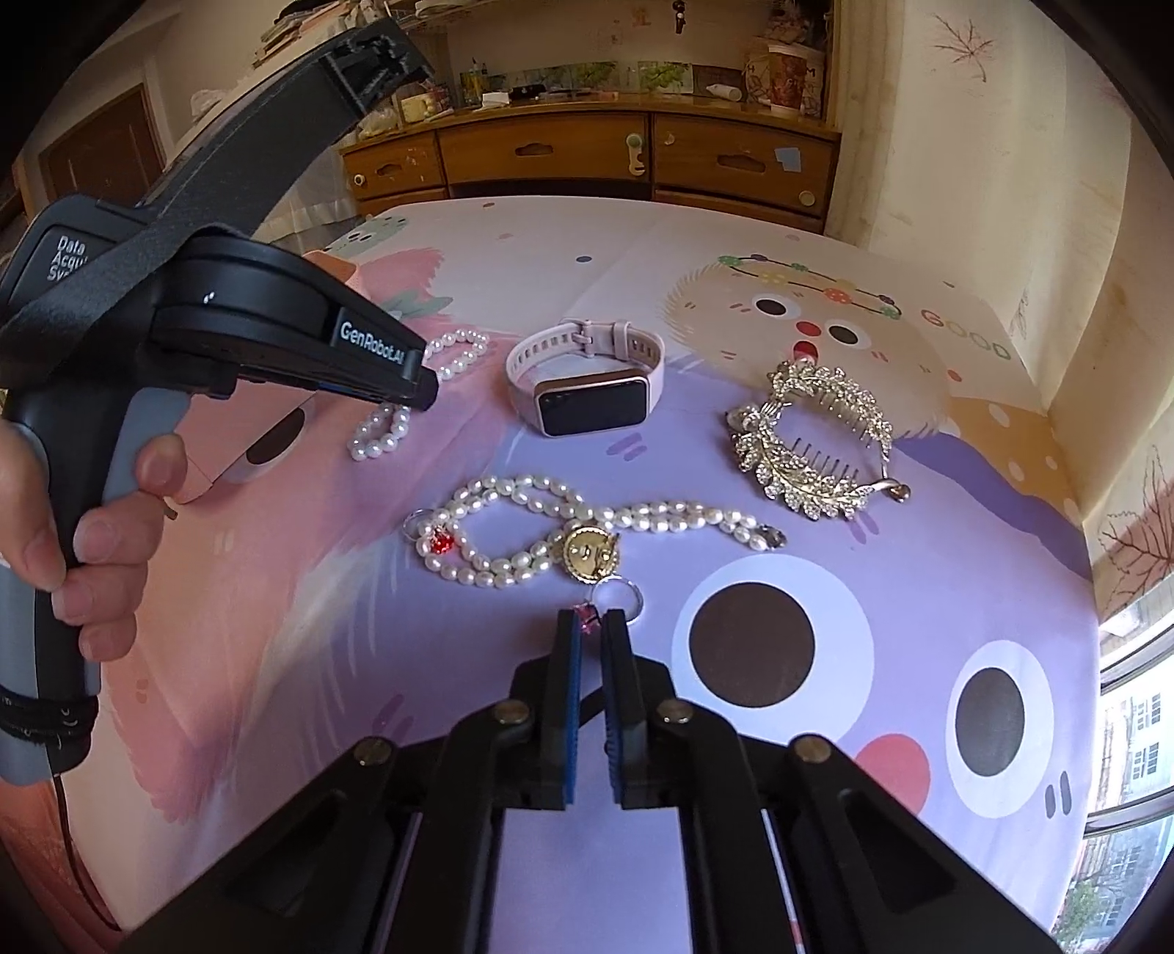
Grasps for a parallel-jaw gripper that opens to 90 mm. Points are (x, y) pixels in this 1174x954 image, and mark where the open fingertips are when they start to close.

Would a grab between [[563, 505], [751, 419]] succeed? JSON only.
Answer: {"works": false, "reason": "misses"}

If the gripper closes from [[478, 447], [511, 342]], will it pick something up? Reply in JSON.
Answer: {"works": false, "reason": "slips"}

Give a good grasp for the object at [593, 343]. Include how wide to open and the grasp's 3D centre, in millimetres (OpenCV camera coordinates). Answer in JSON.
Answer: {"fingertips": [[486, 390], [688, 371]], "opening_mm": 89, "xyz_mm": [-1, -54, 188]}

